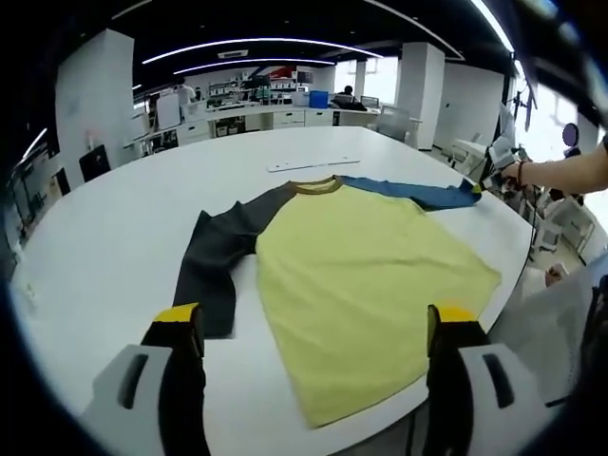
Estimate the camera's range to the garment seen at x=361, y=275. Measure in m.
Estimated at 0.256 m.

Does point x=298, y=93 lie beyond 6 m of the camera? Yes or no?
no

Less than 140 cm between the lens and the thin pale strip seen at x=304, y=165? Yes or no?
yes

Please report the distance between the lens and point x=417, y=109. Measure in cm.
Maybe 332.2 cm.

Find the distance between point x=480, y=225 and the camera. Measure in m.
About 0.369 m from the camera.

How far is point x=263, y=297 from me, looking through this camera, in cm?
The depth is 22.9 cm.

